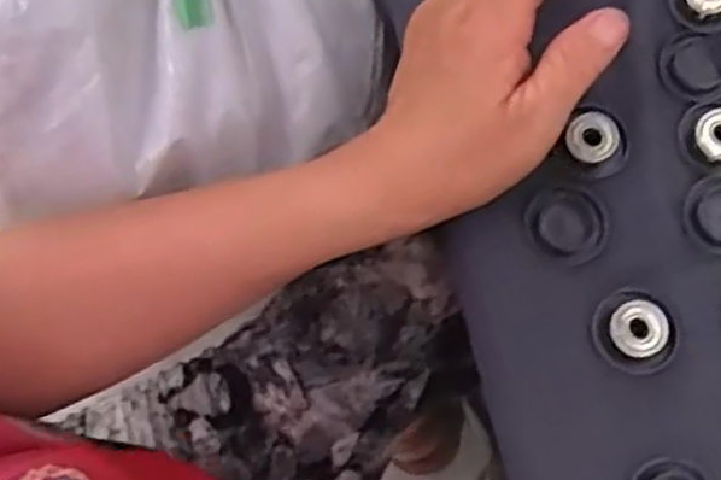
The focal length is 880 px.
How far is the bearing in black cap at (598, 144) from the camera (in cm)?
38.1
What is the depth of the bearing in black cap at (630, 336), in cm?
35.5
